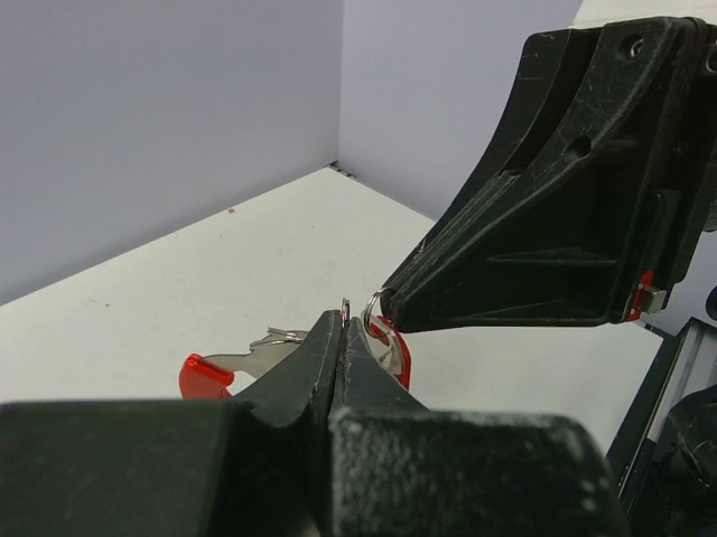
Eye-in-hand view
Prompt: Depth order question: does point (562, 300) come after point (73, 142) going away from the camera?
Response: no

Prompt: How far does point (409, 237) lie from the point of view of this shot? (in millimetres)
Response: 802

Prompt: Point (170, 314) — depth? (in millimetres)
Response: 624

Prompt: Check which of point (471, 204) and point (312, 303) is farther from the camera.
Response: point (312, 303)

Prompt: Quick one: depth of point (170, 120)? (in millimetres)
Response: 679

